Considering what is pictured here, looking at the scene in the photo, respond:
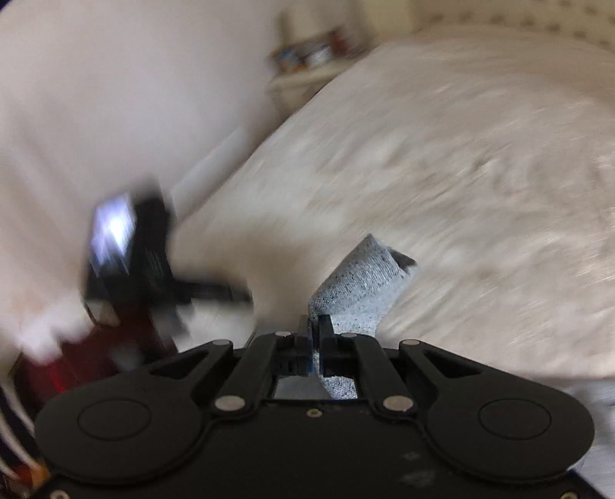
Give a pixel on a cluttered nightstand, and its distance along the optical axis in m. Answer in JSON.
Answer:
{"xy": [307, 65], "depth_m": 1.377}

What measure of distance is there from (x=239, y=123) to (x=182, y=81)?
39.8 centimetres

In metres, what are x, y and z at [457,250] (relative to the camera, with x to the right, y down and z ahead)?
(0.194, -0.015, 0.361)

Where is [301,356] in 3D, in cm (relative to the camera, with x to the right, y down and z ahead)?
(-0.5, 3.4, 10.0)

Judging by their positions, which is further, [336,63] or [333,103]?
[336,63]

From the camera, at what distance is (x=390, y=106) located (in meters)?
0.664

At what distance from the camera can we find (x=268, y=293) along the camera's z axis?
38.7 cm

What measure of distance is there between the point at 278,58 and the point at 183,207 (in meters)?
1.025

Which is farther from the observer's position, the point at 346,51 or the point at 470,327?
the point at 346,51

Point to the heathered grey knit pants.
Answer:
[363, 284]

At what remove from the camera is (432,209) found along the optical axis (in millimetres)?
420

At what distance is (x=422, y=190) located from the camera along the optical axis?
0.451m

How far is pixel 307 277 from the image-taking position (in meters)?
0.389

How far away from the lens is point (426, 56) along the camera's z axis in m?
0.860

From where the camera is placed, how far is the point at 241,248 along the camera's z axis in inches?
17.80

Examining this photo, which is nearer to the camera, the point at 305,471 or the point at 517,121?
the point at 305,471

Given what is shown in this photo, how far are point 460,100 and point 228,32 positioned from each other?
123.2cm

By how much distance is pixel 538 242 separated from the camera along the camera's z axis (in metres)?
0.321

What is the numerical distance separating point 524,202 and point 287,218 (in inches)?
15.78
